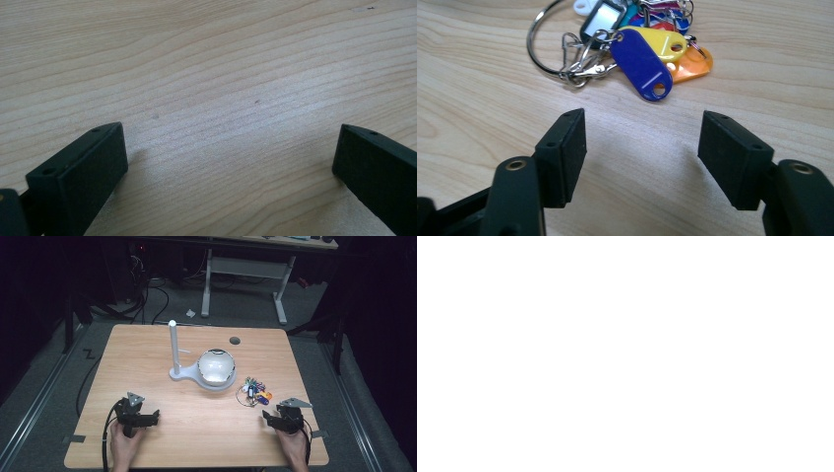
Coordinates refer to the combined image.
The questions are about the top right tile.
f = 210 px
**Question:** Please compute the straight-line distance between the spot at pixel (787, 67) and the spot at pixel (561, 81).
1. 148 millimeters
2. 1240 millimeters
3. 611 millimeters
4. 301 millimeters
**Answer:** 1

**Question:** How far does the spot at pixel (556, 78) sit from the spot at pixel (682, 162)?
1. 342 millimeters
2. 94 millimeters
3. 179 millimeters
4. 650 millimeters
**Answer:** 2

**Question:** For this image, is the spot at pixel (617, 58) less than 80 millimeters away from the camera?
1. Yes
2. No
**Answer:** 2

